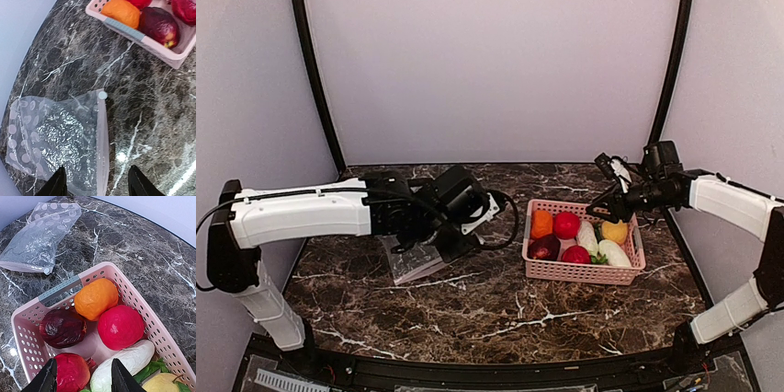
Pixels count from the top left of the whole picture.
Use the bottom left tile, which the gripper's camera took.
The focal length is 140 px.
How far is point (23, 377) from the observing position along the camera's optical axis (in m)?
0.232

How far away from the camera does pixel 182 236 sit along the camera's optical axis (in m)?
0.386

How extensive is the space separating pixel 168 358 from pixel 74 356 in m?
0.151

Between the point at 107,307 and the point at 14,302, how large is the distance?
25.5cm

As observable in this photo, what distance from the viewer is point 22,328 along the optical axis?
22.8 cm

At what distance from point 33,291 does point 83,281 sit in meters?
0.171

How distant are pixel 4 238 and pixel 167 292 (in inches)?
26.50

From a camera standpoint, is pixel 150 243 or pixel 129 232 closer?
pixel 150 243

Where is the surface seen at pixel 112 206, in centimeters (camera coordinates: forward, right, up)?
(50.1, 6.6, 36.0)

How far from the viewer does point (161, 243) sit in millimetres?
369

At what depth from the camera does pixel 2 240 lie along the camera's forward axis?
1.665 ft

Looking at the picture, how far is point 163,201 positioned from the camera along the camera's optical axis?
1.169 feet

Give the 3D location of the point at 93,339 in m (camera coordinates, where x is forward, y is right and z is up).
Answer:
(0.263, -0.009, -0.088)

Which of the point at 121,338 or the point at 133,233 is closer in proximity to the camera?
the point at 121,338

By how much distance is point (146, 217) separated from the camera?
0.461 metres

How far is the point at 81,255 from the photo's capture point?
0.376 meters

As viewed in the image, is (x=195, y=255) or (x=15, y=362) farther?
(x=195, y=255)
